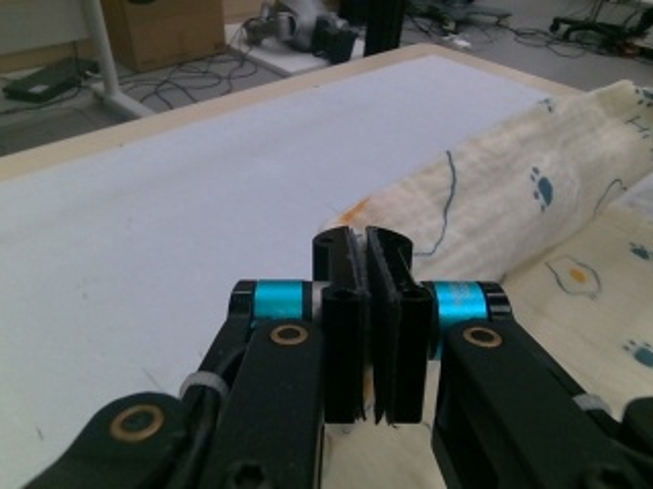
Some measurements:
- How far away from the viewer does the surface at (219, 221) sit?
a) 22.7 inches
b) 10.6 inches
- b) 10.6 inches
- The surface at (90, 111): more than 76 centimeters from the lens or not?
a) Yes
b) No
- a) Yes
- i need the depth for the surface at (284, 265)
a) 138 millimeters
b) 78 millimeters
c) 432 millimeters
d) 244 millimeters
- d) 244 millimeters
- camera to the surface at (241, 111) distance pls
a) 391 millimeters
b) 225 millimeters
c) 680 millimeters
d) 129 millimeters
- a) 391 millimeters
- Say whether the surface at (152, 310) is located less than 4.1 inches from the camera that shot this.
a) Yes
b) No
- b) No
